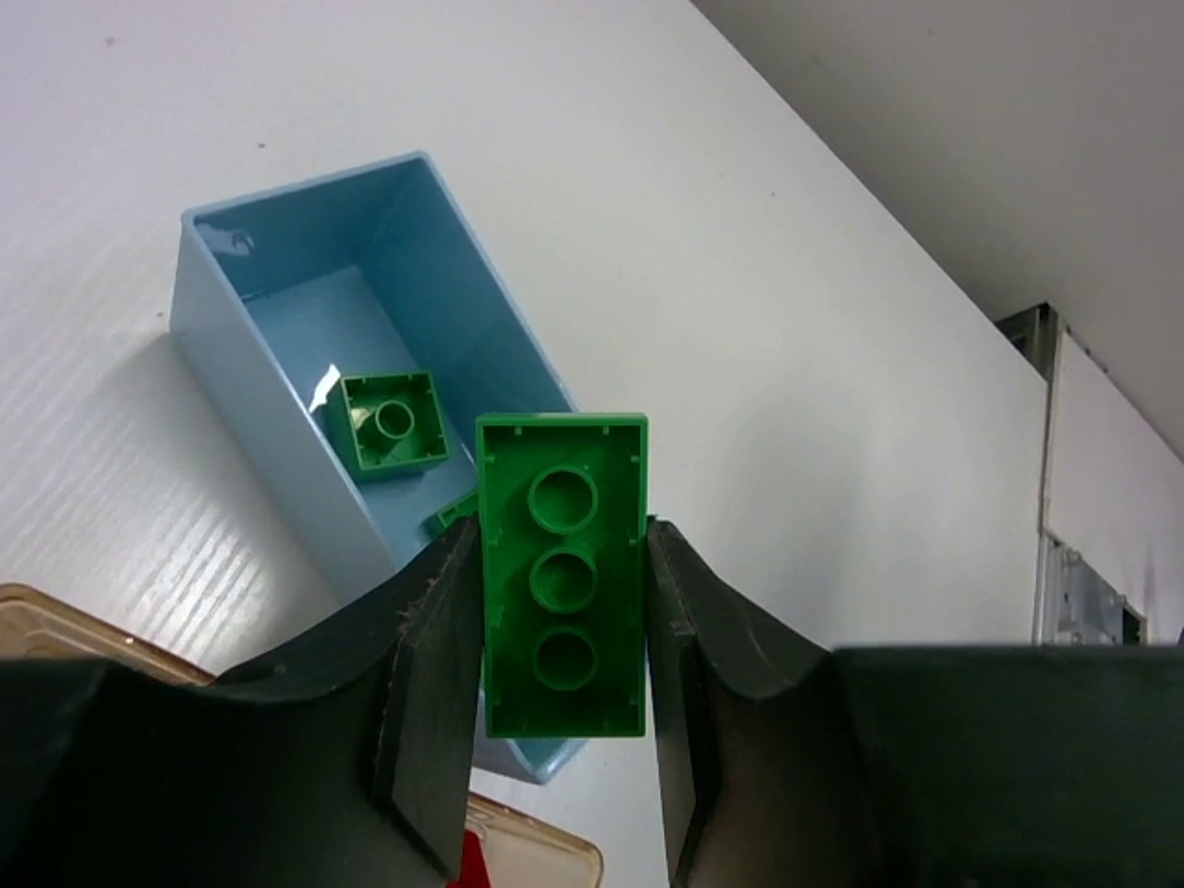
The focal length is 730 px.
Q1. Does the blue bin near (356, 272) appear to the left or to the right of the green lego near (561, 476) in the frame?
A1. Left.

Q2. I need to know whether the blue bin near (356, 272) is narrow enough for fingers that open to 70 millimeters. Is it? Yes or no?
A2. No.

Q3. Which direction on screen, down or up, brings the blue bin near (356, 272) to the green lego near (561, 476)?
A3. Down.

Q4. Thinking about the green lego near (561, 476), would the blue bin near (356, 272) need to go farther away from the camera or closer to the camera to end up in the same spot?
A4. Closer.

